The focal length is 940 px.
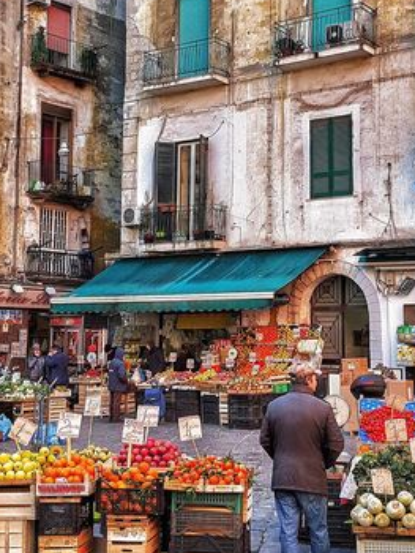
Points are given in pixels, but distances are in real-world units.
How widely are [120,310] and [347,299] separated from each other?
5382 millimetres

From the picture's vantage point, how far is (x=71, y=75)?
27.8 m

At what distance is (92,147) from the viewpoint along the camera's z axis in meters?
28.9

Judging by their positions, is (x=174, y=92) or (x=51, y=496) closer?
(x=51, y=496)

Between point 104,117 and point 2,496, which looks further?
point 104,117

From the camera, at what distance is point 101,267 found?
28.6m

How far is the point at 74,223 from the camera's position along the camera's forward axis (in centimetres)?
2824

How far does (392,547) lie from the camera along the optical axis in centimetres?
724

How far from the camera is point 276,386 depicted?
18956 mm

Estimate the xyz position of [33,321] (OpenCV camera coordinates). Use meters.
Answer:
(-4.91, 1.26, 26.80)

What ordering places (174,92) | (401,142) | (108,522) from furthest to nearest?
(174,92), (401,142), (108,522)

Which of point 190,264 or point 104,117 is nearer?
point 190,264

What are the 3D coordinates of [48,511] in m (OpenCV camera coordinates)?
(-1.29, 1.90, 7.77)

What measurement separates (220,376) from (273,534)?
34.2 ft

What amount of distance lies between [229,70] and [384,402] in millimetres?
11916

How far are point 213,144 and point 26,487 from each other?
1624cm

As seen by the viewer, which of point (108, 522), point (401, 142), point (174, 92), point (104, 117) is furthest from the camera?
point (104, 117)

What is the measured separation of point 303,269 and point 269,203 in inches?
95.8

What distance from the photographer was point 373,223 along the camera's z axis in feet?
67.8

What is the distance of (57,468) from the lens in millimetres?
7991

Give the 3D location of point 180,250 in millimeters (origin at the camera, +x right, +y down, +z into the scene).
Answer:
(-668, -654, 23493)

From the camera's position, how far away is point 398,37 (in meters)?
20.5

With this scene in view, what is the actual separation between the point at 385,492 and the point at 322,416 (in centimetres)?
76
